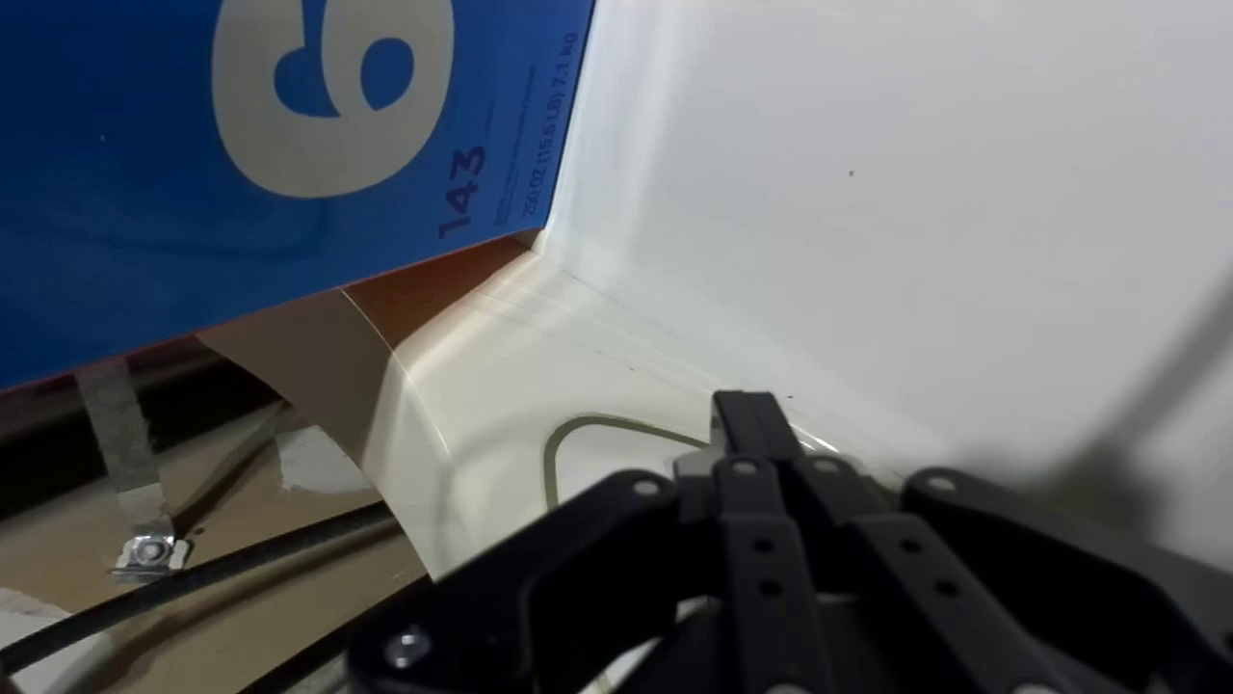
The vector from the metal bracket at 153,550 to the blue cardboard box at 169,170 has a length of 569 mm.
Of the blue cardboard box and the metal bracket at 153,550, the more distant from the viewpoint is the metal bracket.
